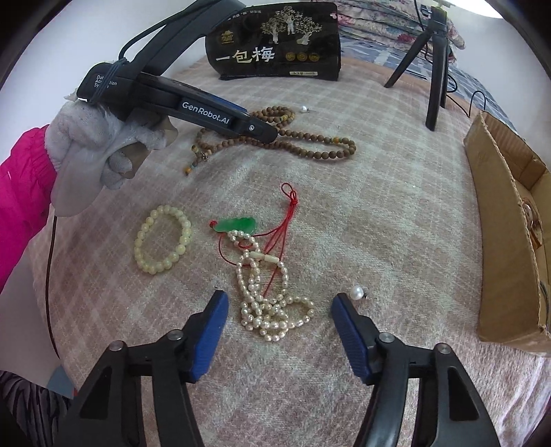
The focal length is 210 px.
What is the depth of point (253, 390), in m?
0.099
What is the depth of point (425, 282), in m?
0.116
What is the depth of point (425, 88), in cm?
26.7
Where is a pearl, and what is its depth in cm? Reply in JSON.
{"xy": [356, 292], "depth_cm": 11.9}
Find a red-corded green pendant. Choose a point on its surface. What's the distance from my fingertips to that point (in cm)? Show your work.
Where the fingertips would meet: at (278, 296), depth ≈ 12.9 cm
Red-corded green pendant: at (241, 224), depth ≈ 14.8 cm
Forward = object depth - fingertip depth = 14.8 - 12.9 = 1.9 cm
Right of the fingertips ≈ -2.6 cm
Down from the fingertips ≈ -4.7 cm
Distance = sqrt(forward^2 + right^2 + down^2) = sqrt(1.9^2 + (-2.6)^2 + (-4.7)^2) = 5.7 cm
